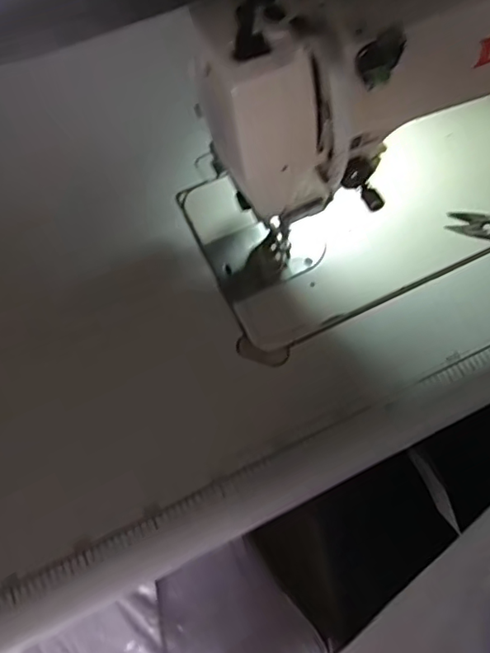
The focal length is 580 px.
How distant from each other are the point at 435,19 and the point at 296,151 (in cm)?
11.3

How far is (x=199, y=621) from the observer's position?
80.9cm

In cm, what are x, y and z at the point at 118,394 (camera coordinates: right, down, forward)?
(-10.7, 5.9, 50.8)

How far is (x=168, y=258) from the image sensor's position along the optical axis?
511 millimetres

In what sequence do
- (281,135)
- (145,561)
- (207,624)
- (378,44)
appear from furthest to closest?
1. (207,624)
2. (145,561)
3. (281,135)
4. (378,44)

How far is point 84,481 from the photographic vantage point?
1.598 feet

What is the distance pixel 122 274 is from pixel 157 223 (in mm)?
54

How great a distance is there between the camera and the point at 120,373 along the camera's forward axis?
0.511 metres

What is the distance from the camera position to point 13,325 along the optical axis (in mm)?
490

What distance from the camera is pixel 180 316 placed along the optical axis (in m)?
0.516

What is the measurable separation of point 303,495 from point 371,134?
30.3cm

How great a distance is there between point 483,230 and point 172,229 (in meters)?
0.275

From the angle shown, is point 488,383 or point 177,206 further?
point 177,206

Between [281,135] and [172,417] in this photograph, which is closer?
[281,135]

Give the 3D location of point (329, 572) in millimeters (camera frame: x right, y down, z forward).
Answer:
(93, 270, 623)

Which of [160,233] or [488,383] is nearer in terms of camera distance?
[488,383]

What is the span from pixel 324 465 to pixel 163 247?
23.6 centimetres

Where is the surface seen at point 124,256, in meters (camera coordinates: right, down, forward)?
(-0.103, -0.061, 0.512)

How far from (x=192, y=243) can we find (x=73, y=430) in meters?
0.186

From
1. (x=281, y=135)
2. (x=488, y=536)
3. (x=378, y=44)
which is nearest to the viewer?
(x=378, y=44)

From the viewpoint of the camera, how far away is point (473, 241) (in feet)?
1.622

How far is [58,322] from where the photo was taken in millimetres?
502

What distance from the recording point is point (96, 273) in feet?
1.671
